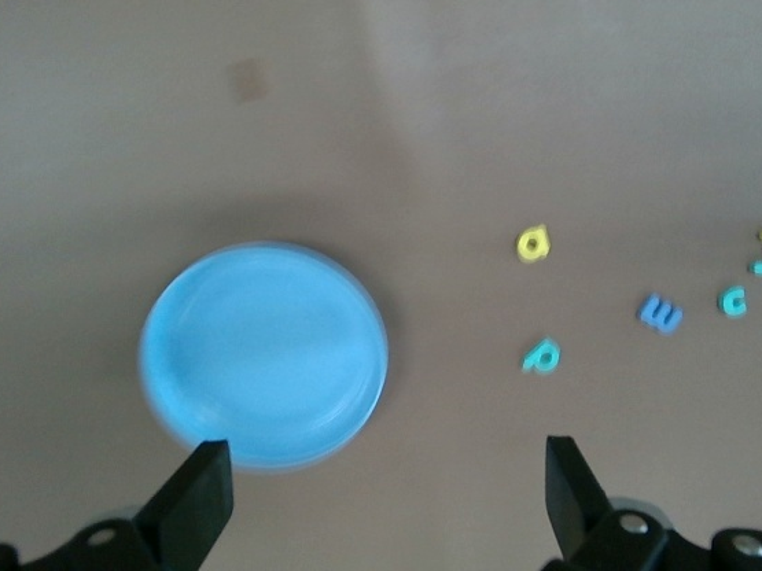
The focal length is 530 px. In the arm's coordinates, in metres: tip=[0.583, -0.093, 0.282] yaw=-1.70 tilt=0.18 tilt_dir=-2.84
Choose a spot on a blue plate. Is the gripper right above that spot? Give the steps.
Blue plate: pixel (262, 347)
Spot straight below the gripper: (384, 234)
Offset right in the picture: about -0.109 m
Offset up in the picture: about -0.095 m
Picture right, in the arm's axes = (cos(yaw), sin(yaw)) = (cos(-1.70), sin(-1.70)) = (-0.129, -0.992)
Picture up, in the arm's axes = (-sin(yaw), cos(yaw)) = (0.992, -0.129)
Move = offset right * picture right + offset up * picture up = -0.109 * (-0.129, -0.992) + (-0.095) * (0.992, -0.129) = (-0.080, 0.120) m
New position = tip + move = (0.583, -0.093) + (-0.080, 0.120) = (0.503, 0.027) m
Distance to move = sqrt((-0.080)^2 + 0.120^2) = 0.144 m
Lined up (within 0.02 m)? 0.144 >= 0.02, so no
